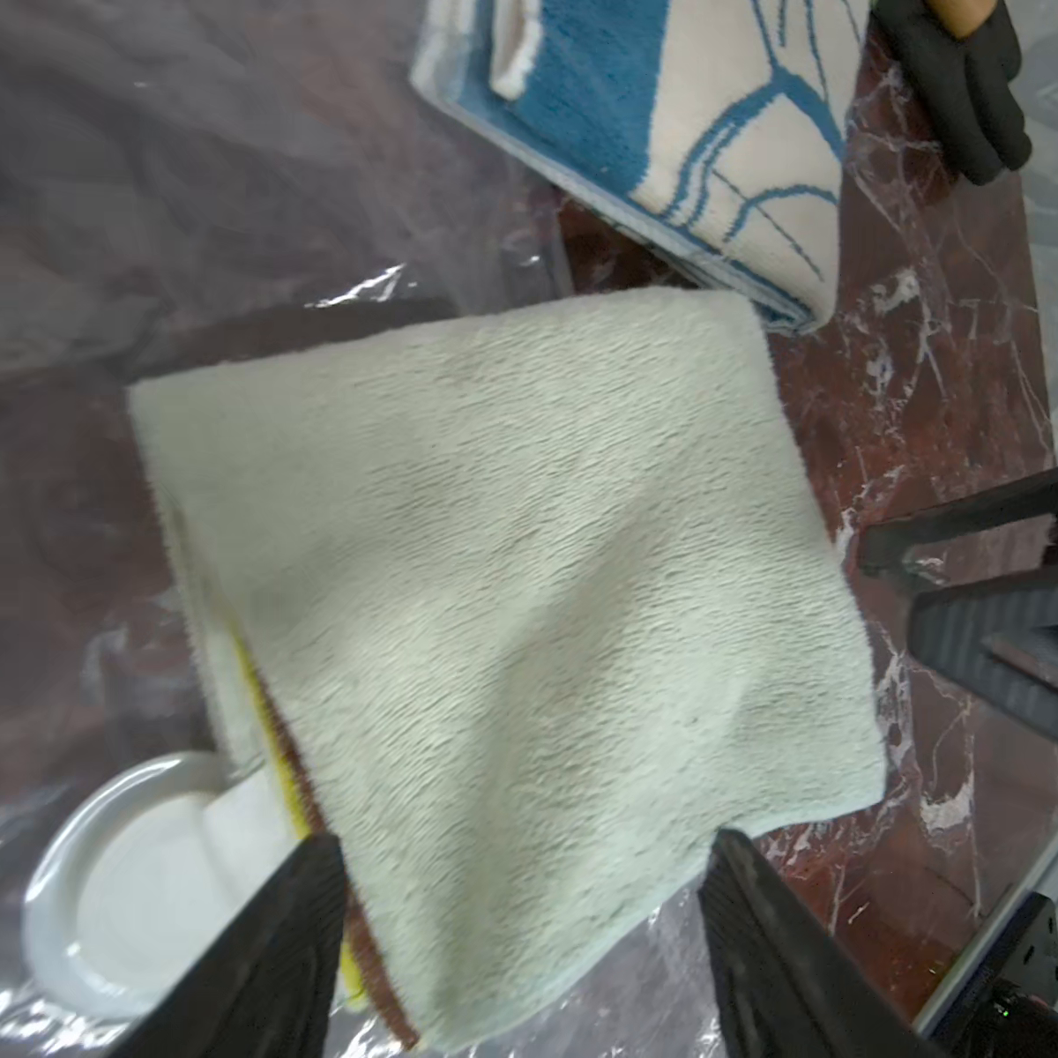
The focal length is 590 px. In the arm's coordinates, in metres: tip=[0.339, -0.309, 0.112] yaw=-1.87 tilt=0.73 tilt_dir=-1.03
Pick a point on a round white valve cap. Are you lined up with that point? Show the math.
Round white valve cap: at (122, 880)
Where the gripper would land if lowered straight down: (399, 754)
Offset right in the image ≈ -0.059 m
Offset up in the image ≈ -0.030 m
Image right, in the arm's axes = (cos(yaw), sin(yaw)) = (cos(-1.87), sin(-1.87)) = (-0.295, -0.956)
Image up, in the arm's axes = (-sin(yaw), cos(yaw)) = (0.956, -0.295)
Move = offset right × image right + offset up × image up = -0.059 × (-0.295, -0.956) + (-0.030) × (0.956, -0.295) = (-0.011, 0.065) m
New position = tip + move = (0.339, -0.309) + (-0.011, 0.065) = (0.328, -0.244) m
Distance to move = √((-0.011)² + 0.065²) = 0.066 m
Lined up (within 0.02 m)? 0.066 ≥ 0.02, so no
